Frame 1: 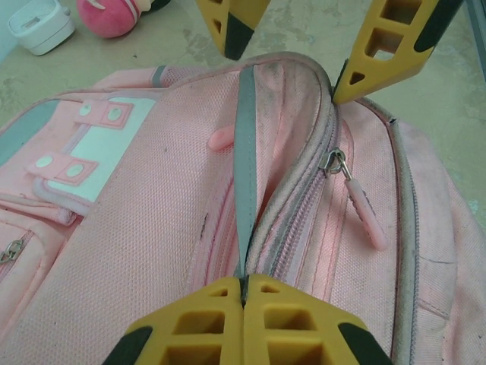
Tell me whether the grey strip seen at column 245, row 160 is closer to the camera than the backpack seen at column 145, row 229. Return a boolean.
true
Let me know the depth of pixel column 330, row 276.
The picture puts pixel column 330, row 276 at a depth of 11 centimetres.
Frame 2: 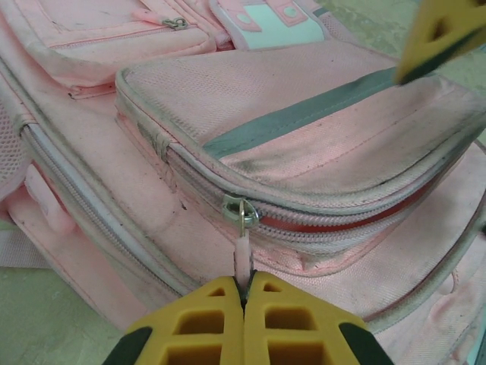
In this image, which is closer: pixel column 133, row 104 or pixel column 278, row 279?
In this photo, of pixel column 133, row 104 and pixel column 278, row 279, the one closer to the camera is pixel column 278, row 279.
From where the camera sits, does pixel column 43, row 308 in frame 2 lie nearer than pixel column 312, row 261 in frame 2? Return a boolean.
false
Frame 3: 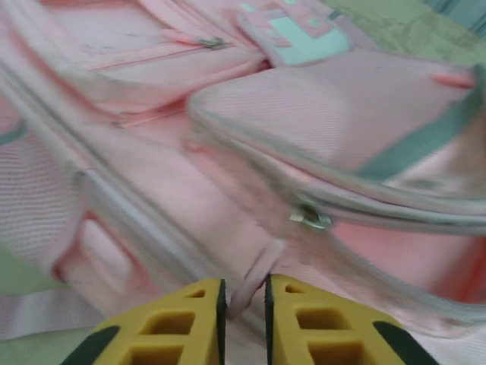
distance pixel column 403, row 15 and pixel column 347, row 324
Pixel column 347, row 324 lies at a distance from pixel column 403, row 15 of about 56 centimetres.
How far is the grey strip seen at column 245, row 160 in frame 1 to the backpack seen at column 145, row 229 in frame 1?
distance from the grey strip seen at column 245, row 160 in frame 1 to the backpack seen at column 145, row 229 in frame 1 is roughly 6 centimetres
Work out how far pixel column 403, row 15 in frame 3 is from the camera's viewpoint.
Pixel column 403, row 15 in frame 3 is at a depth of 47 centimetres.
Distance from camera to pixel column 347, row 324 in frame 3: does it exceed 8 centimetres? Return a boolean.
false
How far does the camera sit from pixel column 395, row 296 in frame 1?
In camera coordinates, pixel column 395, row 296 in frame 1 has a depth of 12 centimetres.
